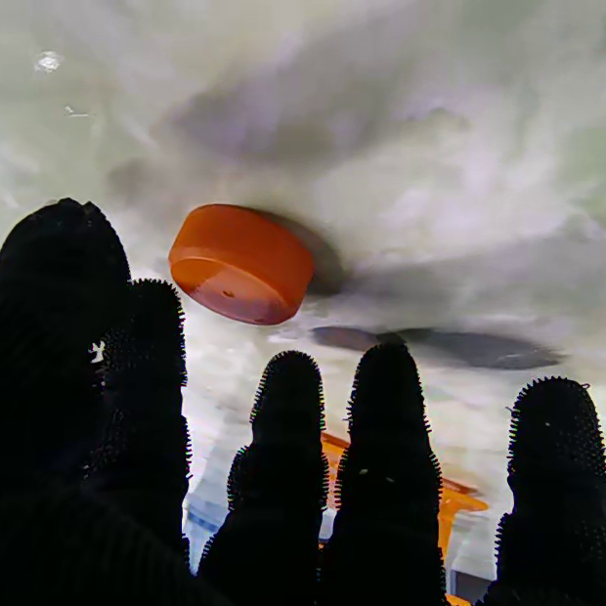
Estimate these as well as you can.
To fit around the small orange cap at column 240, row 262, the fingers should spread 0.032 metres.
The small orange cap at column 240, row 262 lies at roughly 0.118 metres from the camera.
